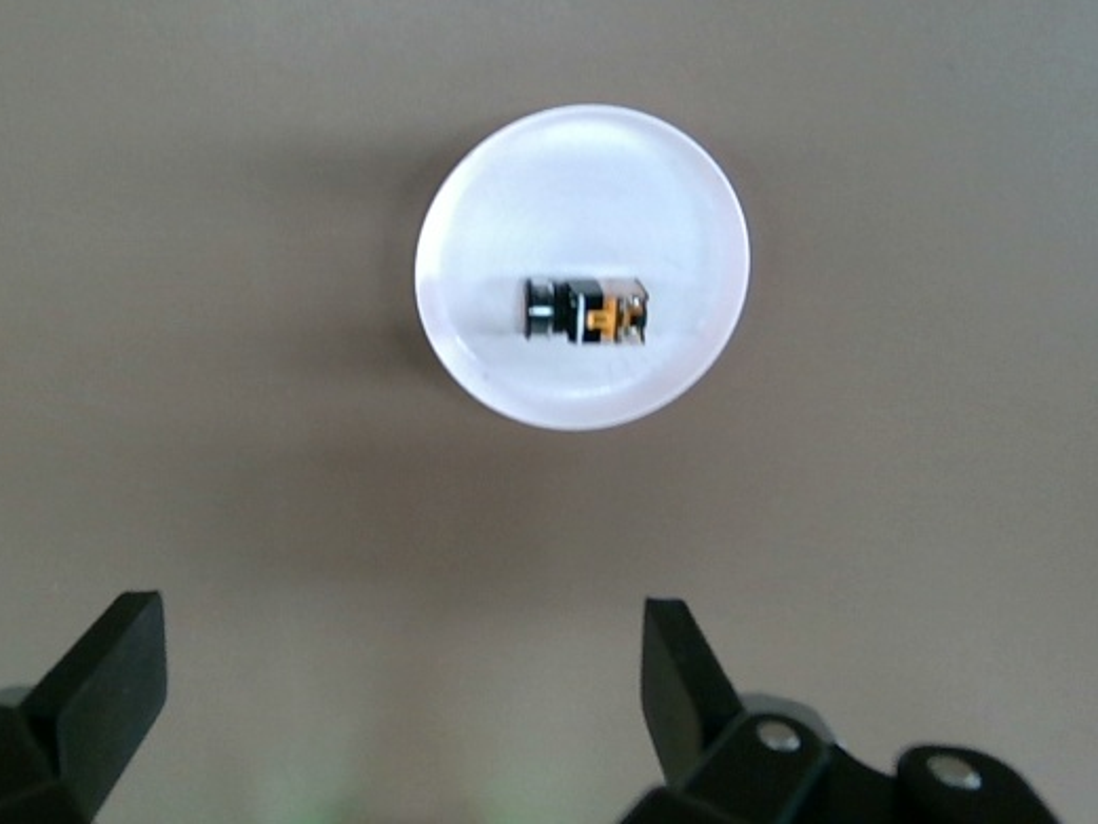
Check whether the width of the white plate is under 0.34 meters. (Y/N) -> Y
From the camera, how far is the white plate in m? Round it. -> In camera coordinates, the white plate has a depth of 0.45 meters.
